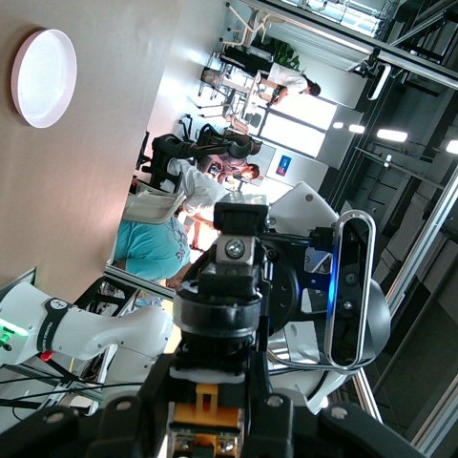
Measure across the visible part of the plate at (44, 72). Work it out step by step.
Real span ≈ 17.3 cm
Edge pixels: (44, 30), (44, 127)
Span in the image = 127 − 30 = 97 px
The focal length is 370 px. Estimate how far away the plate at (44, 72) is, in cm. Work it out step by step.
Depth = focal length × real span / span in the image = 370 × 17.3 / 97 = 66.0 cm
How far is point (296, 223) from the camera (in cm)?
31.8
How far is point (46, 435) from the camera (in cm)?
10.1
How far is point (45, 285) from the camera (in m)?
1.010
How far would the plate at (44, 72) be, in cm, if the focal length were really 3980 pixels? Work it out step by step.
Depth = focal length × real span / span in the image = 3980 × 17.3 / 97 = 709.8 cm
